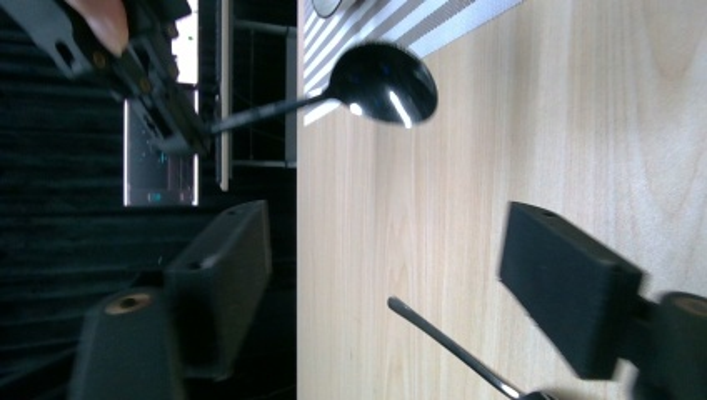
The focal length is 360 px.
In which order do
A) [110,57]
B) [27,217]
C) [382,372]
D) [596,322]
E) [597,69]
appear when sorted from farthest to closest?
[27,217] > [382,372] > [110,57] > [597,69] > [596,322]

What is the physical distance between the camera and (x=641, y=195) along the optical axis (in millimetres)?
122

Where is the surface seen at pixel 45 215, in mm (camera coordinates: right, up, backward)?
(-1630, -82, -1900)

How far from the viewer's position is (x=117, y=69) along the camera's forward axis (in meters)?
0.18

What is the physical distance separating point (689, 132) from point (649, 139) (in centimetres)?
1.1

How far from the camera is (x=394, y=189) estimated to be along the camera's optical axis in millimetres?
286

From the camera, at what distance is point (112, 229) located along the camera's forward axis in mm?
1992

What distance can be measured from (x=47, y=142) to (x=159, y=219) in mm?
663

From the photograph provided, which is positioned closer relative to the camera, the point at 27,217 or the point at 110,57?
the point at 110,57

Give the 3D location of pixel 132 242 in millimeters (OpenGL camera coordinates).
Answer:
(-1246, -238, -2028)

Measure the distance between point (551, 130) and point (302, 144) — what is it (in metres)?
0.45

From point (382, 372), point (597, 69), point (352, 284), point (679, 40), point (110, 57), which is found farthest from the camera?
point (352, 284)

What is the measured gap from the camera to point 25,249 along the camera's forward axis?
188.9 centimetres

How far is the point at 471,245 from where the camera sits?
20.3 cm

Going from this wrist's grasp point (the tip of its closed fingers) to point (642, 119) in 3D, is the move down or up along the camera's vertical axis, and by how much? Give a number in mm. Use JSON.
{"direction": "up", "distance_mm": 35}

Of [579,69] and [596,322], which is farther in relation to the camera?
[579,69]

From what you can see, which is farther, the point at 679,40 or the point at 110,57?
the point at 110,57

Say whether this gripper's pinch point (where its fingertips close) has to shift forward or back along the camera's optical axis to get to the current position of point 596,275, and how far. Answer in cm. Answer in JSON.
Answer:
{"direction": "back", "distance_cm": 4.8}

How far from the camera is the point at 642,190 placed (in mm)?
121

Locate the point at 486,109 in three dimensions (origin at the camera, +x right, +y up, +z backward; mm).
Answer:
(70, 48, -191)

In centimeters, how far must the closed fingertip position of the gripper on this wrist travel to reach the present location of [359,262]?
25.0

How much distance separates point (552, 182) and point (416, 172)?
0.11 metres

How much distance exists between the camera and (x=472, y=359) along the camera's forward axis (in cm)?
20.2

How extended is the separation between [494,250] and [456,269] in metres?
0.04

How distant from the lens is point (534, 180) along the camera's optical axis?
16.2cm

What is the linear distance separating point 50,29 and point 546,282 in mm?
216

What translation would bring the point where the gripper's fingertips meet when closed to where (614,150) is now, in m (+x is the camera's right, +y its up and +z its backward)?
(0.085, 0.025, -0.016)
